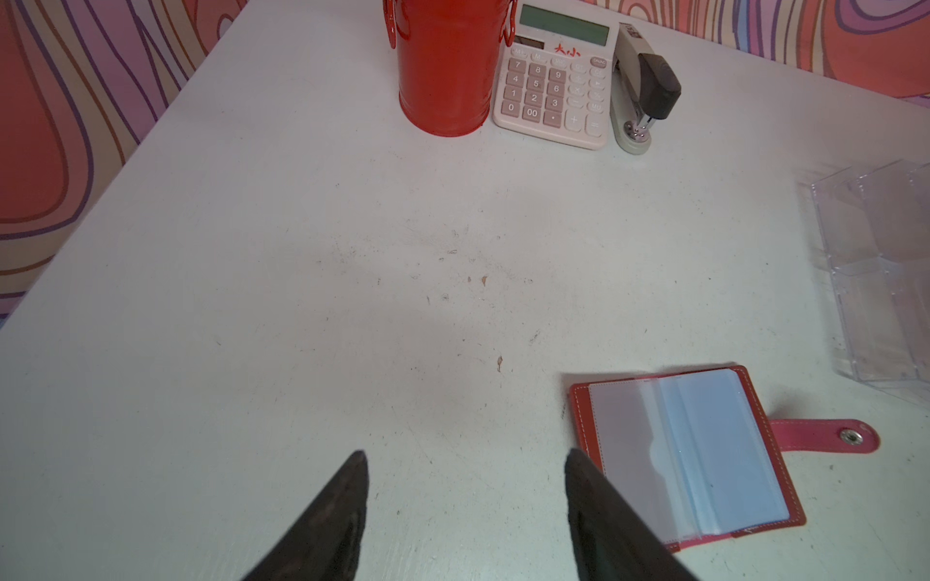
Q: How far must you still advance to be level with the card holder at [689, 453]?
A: About 9.2 centimetres
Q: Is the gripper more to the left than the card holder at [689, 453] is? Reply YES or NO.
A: YES
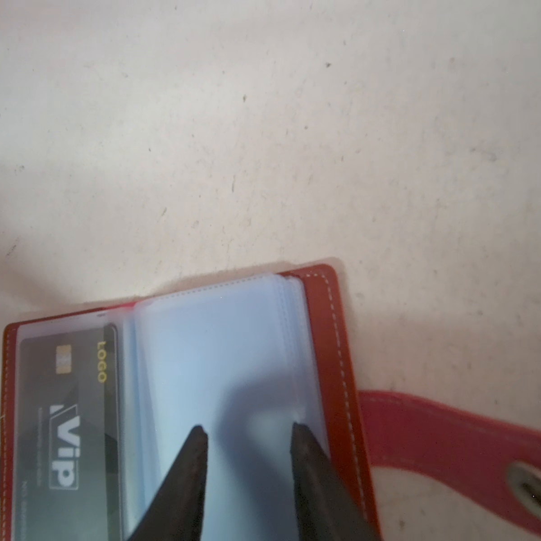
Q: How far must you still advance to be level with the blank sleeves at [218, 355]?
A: About 2.5 centimetres
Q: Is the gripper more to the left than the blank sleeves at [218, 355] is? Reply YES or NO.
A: NO
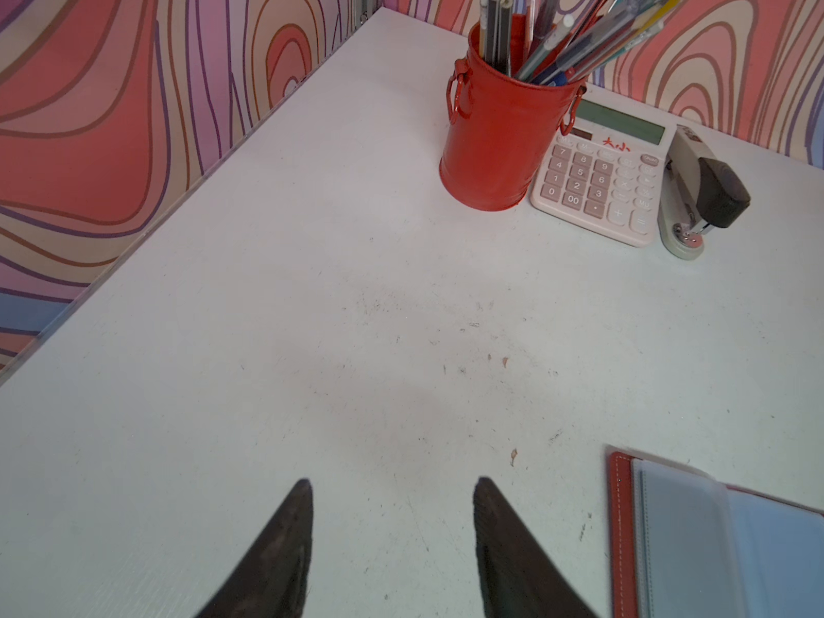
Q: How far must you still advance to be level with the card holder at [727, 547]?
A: About 6.5 centimetres
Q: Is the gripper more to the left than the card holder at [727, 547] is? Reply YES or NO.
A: YES
